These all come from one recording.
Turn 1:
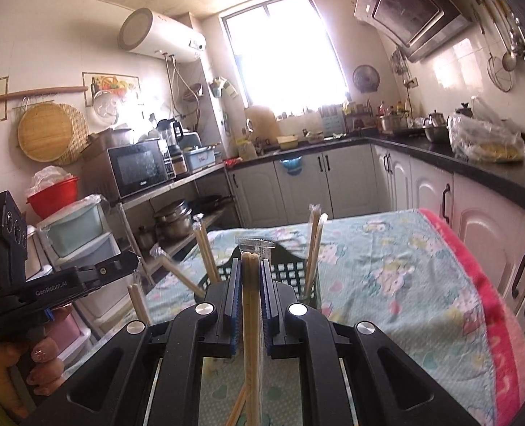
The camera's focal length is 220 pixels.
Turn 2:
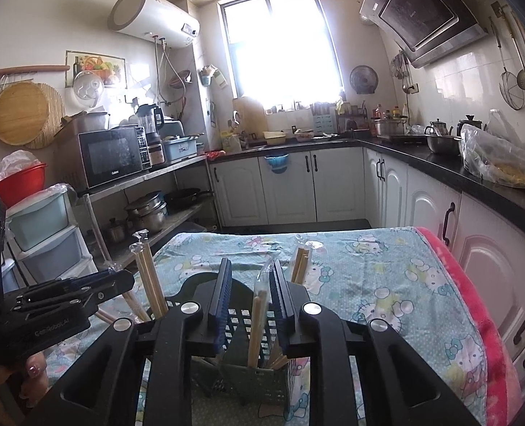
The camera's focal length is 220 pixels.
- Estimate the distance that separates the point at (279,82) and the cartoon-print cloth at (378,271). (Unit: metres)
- 2.18 m
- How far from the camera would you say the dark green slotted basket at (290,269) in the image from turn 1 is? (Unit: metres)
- 0.32 m
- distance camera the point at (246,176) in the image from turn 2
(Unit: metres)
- 1.77 m
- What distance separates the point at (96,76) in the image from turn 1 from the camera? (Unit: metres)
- 1.01 m
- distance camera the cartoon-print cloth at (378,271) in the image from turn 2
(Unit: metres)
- 0.40 m
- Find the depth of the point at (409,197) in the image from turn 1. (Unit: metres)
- 0.89 m
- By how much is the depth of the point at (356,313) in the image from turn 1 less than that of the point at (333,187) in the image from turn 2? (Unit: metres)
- 1.32 m
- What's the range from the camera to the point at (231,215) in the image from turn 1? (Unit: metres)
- 2.00 m
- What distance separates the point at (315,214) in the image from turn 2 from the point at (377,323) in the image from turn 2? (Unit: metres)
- 1.74 m
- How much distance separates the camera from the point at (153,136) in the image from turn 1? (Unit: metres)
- 1.41 m
